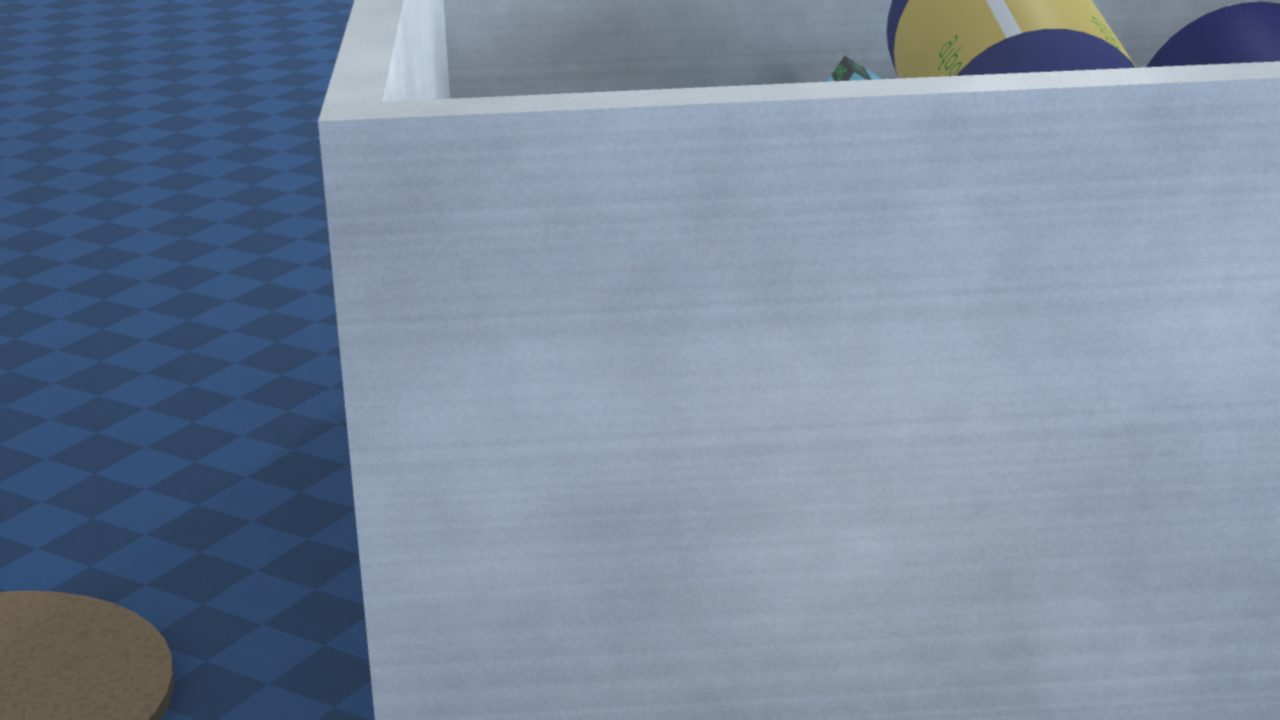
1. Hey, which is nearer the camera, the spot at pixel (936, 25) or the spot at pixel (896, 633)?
The spot at pixel (896, 633).
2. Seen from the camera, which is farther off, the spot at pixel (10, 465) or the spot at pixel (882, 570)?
The spot at pixel (10, 465).
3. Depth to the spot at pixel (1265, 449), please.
426 mm.
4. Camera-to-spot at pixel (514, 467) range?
418 mm.
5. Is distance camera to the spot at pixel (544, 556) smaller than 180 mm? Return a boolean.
False
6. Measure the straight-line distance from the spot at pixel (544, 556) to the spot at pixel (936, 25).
204 mm.
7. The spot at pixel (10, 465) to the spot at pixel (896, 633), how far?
328 mm.
